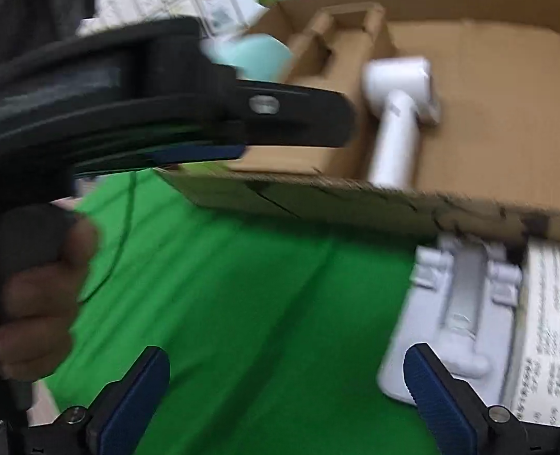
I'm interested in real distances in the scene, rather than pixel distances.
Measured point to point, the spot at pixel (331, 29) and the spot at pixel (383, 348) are 34 cm apart.
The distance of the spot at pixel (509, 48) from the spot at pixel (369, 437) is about 39 cm.
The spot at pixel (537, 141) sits 18 cm from the camera.
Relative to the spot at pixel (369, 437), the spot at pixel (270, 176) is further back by 8 cm.
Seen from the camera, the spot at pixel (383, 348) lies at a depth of 16 cm.
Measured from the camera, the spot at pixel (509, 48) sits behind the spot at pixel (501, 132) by 4 cm.
